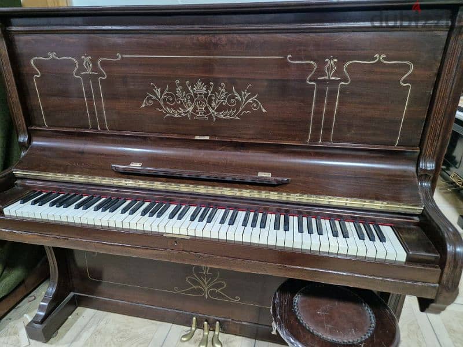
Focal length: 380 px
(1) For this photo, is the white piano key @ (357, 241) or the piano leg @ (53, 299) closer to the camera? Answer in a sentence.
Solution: Out of the white piano key @ (357, 241) and the piano leg @ (53, 299), closest to the camera is the white piano key.
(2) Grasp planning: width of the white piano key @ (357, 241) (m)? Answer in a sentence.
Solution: For the white piano key @ (357, 241), the width is 0.02 m.
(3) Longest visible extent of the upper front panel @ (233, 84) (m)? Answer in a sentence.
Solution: The span of the upper front panel @ (233, 84) along its longest direction is 1.48 m.
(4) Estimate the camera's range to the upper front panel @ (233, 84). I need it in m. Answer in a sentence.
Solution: The upper front panel @ (233, 84) has a depth from the camera of 1.37 m.
